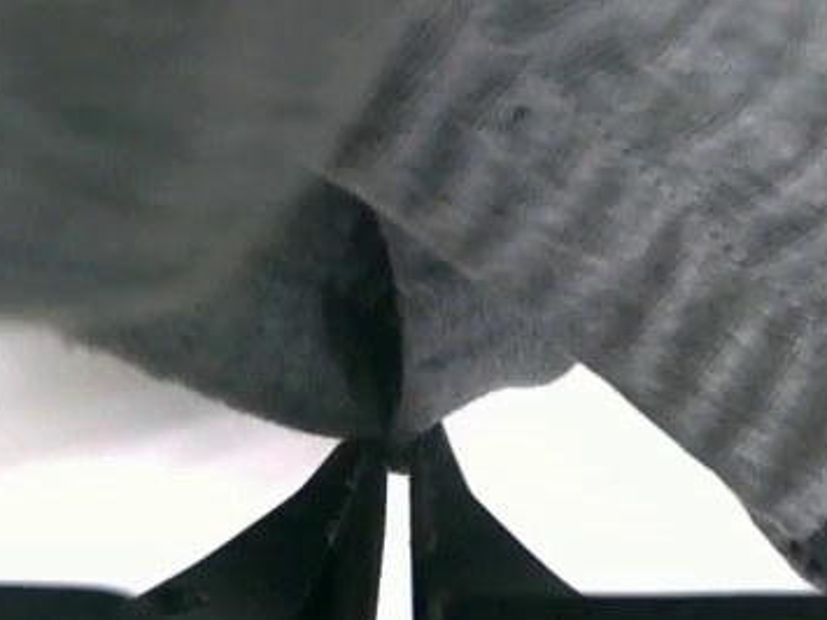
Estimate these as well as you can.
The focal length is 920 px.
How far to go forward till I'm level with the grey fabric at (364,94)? 1.0in
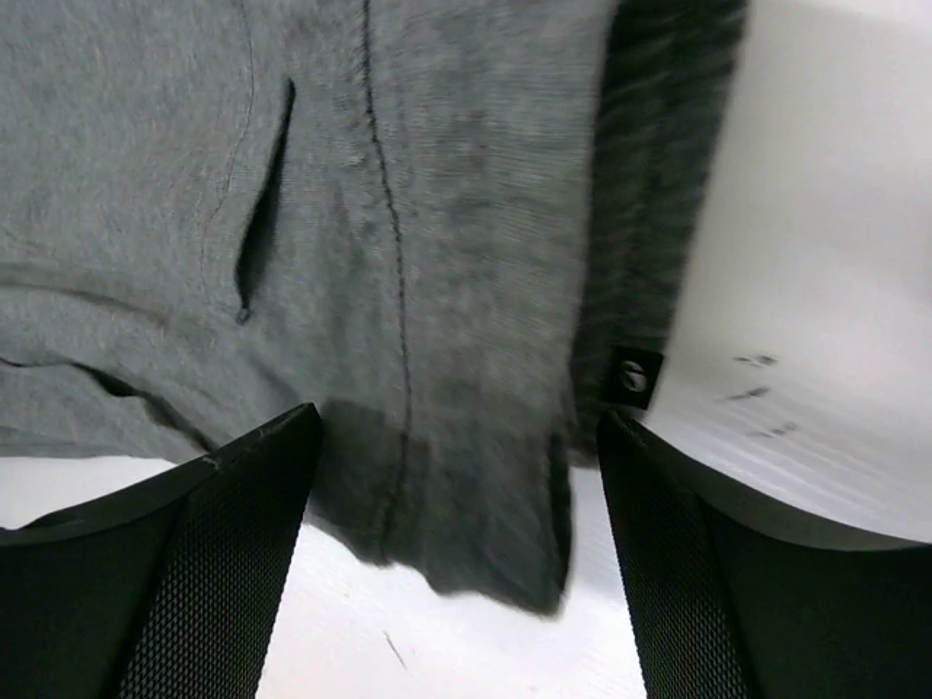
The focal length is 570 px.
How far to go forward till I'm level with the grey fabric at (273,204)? 2.6in
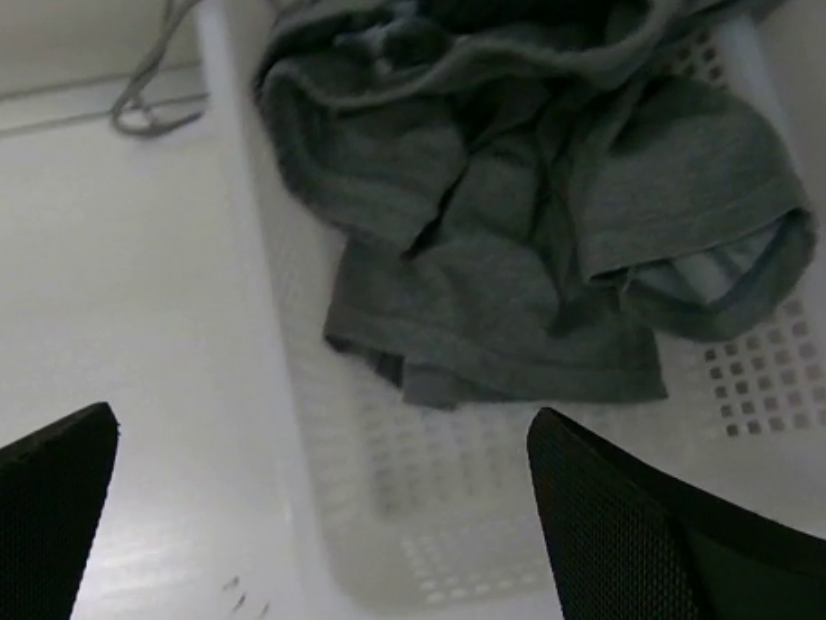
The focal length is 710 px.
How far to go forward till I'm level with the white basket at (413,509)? 4.0in
